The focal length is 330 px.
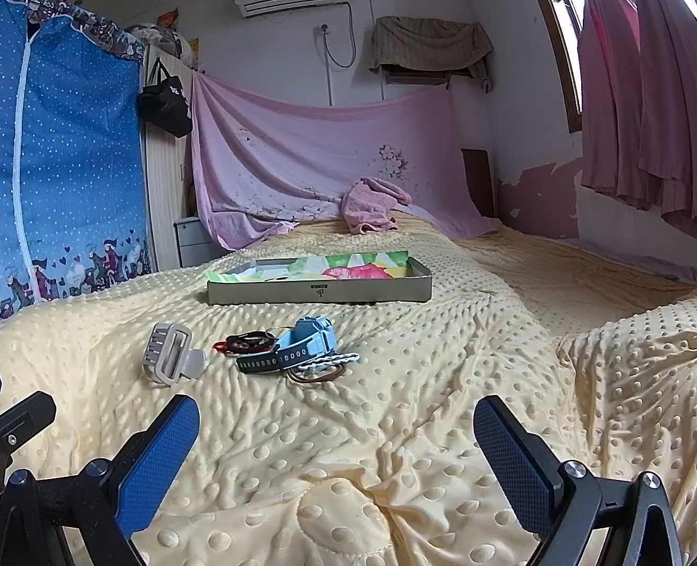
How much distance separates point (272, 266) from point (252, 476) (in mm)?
572

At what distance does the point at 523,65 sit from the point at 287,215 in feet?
5.023

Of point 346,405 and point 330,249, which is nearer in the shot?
point 346,405

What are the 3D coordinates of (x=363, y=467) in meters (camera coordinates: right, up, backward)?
(0.009, -0.099, -0.156)

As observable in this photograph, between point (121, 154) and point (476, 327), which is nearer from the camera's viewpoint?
point (476, 327)

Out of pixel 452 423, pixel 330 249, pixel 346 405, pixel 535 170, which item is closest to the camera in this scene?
pixel 452 423

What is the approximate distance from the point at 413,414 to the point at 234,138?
1.982 metres

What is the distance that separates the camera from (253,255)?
859 mm

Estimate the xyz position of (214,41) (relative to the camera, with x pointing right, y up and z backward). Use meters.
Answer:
(-0.954, 1.821, -1.775)

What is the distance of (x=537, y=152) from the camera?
1.367m

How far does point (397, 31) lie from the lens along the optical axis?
1.633 m

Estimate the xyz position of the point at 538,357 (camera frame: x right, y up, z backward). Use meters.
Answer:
(0.196, -0.073, -0.288)

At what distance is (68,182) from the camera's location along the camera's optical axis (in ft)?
2.503

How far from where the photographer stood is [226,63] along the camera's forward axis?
1808 mm

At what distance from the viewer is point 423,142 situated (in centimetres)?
189.4

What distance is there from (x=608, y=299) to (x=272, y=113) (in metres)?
2.001

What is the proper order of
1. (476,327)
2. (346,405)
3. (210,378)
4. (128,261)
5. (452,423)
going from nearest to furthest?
(452,423), (346,405), (210,378), (476,327), (128,261)

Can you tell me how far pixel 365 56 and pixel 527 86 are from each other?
1077mm

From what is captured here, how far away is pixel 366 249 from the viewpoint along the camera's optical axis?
1040 millimetres

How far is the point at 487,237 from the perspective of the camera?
1.508 meters

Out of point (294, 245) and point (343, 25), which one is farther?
point (343, 25)

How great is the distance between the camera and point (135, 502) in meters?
0.055

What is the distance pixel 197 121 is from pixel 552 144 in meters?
1.976
